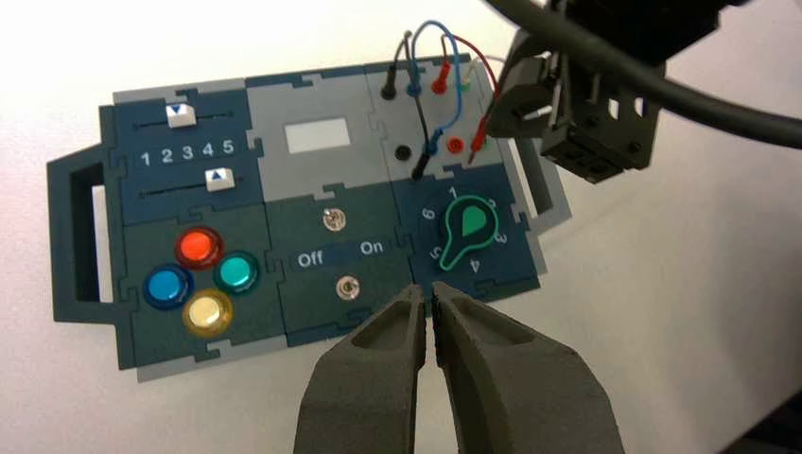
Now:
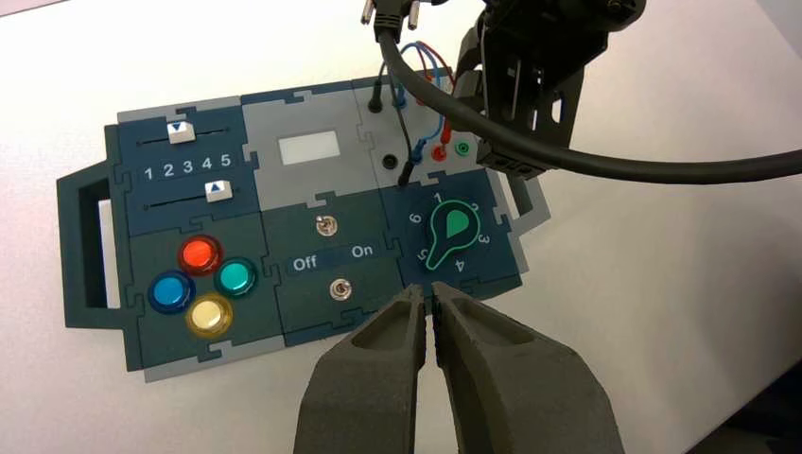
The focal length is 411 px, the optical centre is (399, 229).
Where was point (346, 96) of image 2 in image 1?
[358, 82]
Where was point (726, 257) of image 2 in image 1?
[750, 262]
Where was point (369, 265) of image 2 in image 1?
[378, 263]
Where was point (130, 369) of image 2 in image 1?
[122, 367]
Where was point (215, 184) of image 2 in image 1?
[216, 172]
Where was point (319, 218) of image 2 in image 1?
[326, 212]
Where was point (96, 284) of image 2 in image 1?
[88, 275]
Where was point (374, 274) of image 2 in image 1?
[384, 273]
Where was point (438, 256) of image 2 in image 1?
[452, 255]
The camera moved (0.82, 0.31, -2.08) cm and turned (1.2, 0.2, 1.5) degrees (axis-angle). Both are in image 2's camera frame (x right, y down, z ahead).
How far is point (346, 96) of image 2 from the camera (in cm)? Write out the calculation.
Same point in image 1: (358, 82)
Lens distortion: small
Corrected for the turn = (358, 82) rotated by (-1.2, -0.2, -1.5) degrees = (353, 93)
Shift in x = 353 − 346 = 7 px, too small to triangulate
Depth by eye ≈ 37.2 cm
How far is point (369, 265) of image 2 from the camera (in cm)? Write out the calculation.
Same point in image 1: (378, 263)
Lens distortion: small
Corrected for the turn = (378, 263) rotated by (-1.2, -0.2, -1.5) degrees = (378, 272)
Shift in x = 378 − 369 = 9 px, too small to triangulate
Depth by eye ≈ 33.5 cm
